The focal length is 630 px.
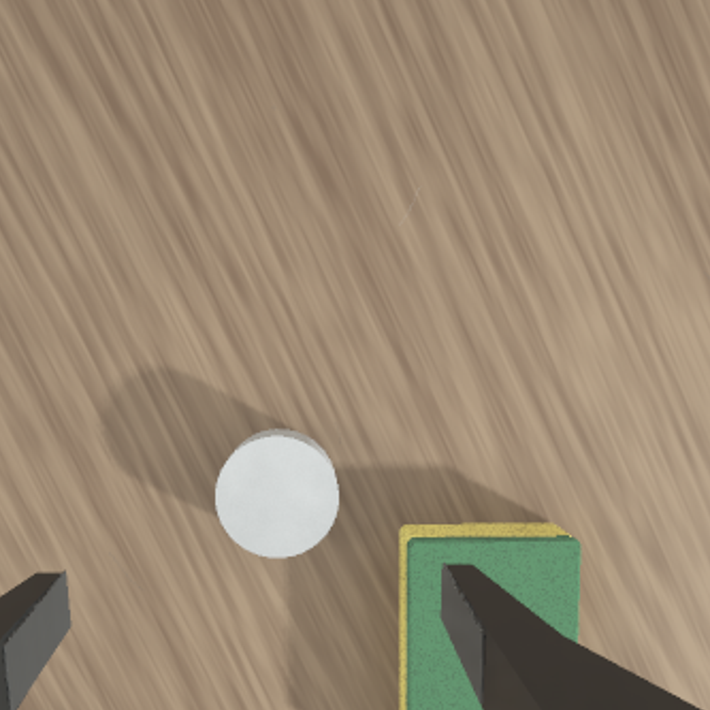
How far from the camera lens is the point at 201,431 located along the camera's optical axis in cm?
28.2

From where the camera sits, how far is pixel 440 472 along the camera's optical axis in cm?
29.1

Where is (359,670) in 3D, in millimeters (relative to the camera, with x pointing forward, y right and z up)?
(288, 2, -150)

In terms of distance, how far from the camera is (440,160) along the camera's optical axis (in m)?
0.291

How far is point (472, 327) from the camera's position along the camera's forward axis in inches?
11.49

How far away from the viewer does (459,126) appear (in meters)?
0.291

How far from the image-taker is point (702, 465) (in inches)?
11.82

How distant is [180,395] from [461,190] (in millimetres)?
155

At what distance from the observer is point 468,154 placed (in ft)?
0.957

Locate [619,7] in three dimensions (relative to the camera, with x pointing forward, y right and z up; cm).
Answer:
(29.7, 11.1, 14.6)

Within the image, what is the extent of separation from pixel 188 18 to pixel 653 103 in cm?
20.4

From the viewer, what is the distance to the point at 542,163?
29.4 centimetres

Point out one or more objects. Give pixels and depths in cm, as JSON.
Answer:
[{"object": "sponge", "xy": [425, 649], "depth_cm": 26.3}, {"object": "cap", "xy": [278, 493], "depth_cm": 25.9}]

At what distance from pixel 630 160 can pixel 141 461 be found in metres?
0.254
